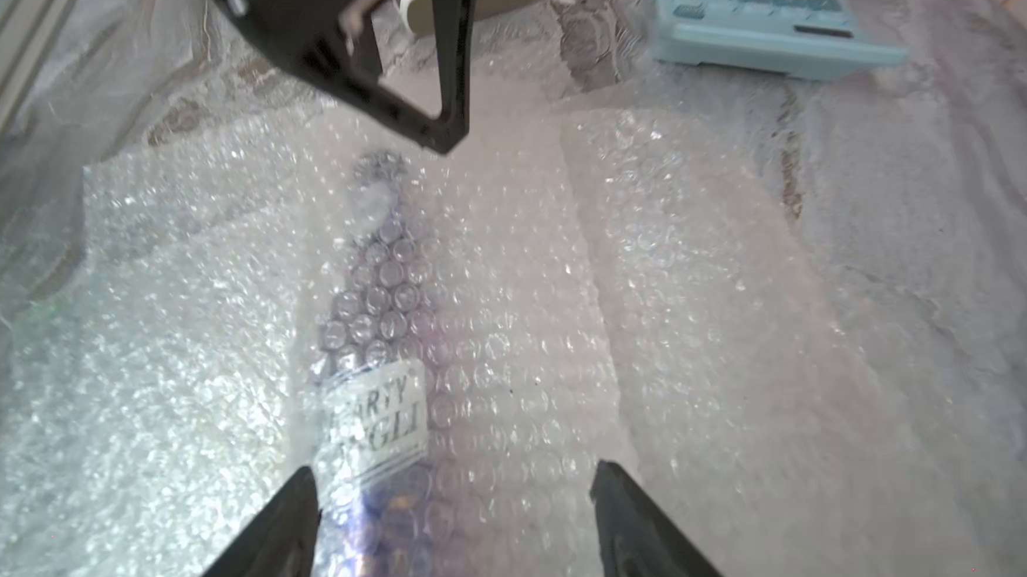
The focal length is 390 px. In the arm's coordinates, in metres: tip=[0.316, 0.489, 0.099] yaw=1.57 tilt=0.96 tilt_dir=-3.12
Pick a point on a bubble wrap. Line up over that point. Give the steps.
Bubble wrap: at (786, 467)
Where the gripper would land: (468, 489)
Offset right in the image ≈ 0.129 m
Offset up in the image ≈ 0.007 m
Image right, in the arm's axes = (cos(yaw), sin(yaw)) = (cos(1.57), sin(1.57)) = (0.001, 1.000)
Image up, in the arm's axes = (-sin(yaw), cos(yaw)) = (-1.000, 0.001)
Move = offset right × image right + offset up × image up = 0.129 × (0.001, 1.000) + 0.007 × (-1.000, 0.001) = (-0.007, 0.129) m
Goal = tip + move = (0.316, 0.489) + (-0.007, 0.129) = (0.309, 0.618) m
Length of the move = √((-0.007)² + 0.129²) = 0.129 m
Already lined up (within 0.02 m)? 0.129 ≥ 0.02, so no
